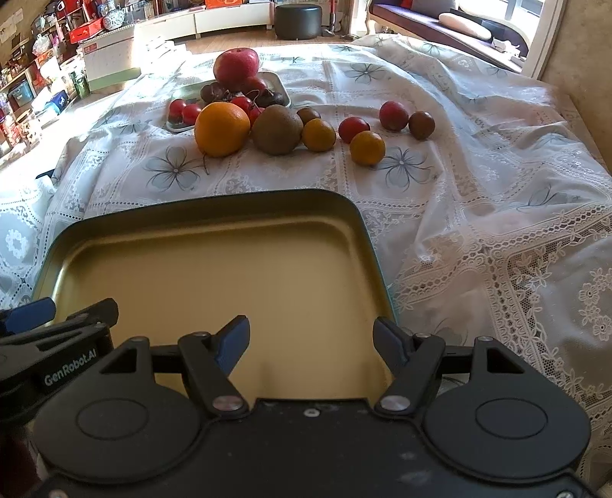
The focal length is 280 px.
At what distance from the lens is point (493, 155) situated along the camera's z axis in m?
0.32

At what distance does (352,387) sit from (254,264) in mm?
121

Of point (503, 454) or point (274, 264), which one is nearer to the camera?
point (503, 454)

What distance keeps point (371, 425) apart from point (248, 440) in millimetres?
25

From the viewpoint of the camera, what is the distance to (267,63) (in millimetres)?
477

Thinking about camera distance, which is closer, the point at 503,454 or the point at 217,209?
the point at 503,454

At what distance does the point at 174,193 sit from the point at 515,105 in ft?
1.75

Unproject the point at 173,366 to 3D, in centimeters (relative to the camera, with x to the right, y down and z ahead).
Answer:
(-4.5, 3.7, 7.9)

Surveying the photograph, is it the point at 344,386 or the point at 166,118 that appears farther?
the point at 166,118

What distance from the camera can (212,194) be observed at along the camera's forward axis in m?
0.26

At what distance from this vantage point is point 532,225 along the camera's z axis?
0.14 m

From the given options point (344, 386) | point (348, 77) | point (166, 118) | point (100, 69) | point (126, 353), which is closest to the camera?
point (126, 353)

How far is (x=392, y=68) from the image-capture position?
0.41 metres

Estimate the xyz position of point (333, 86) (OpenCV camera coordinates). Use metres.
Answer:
(0.031, -0.261, 0.398)

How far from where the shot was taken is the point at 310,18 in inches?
65.49

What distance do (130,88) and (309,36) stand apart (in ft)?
6.16

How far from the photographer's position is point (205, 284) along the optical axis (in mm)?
215

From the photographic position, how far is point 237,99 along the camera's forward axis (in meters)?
0.33

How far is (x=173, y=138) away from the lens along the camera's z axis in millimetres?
310

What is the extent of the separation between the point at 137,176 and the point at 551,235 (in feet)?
1.25

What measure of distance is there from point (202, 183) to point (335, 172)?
14.1 cm

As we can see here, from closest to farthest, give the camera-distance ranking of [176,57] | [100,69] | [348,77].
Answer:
[348,77] → [100,69] → [176,57]

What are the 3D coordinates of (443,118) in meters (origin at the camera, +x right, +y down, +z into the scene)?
(0.174, -0.180, 0.327)
